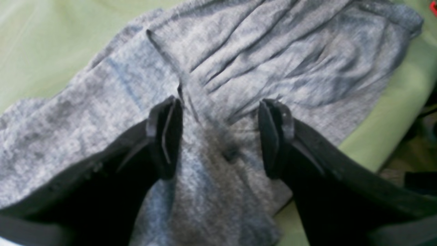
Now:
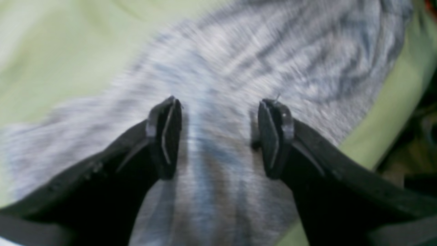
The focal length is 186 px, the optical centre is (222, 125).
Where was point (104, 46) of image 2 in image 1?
[64, 43]
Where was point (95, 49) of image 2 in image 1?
[52, 46]
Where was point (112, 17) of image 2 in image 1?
[74, 10]
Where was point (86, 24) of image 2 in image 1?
[44, 17]
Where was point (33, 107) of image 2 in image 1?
out of view
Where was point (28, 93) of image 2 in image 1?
out of view
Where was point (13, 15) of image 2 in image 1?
out of view
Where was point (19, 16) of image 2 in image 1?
out of view
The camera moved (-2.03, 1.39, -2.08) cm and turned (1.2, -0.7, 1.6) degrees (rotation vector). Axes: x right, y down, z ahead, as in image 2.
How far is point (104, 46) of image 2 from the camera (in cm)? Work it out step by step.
In image 1: (64, 43)
Lens distortion: small
Corrected for the turn = (64, 43) rotated by (-1.2, 0.7, -1.6) degrees = (67, 53)
Parallax in x = 67 - 104 = -37 px
Pixels from centre = 67 - 222 = -155 px
Depth = (focal length × move right - pixels from centre × move ahead) / parallax = (186 × (-2.03) - (-155) × (-2.08)) / (-37) = (-377.58 - 322.4) / (-37) = -699.98 / (-37) = 18.9 cm
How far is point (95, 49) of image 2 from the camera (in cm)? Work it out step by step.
In image 1: (52, 46)
Lens distortion: small
Corrected for the turn = (52, 46) rotated by (-1.2, 0.7, -1.6) degrees = (55, 56)
Parallax in x = 55 - 95 = -40 px
Pixels from centre = 55 - 222 = -167 px
Depth = (focal length × move right - pixels from centre × move ahead) / parallax = (186 × (-2.03) - (-167) × (-2.08)) / (-40) = (-377.58 - 347.36) / (-40) = -724.94 / (-40) = 18.1 cm
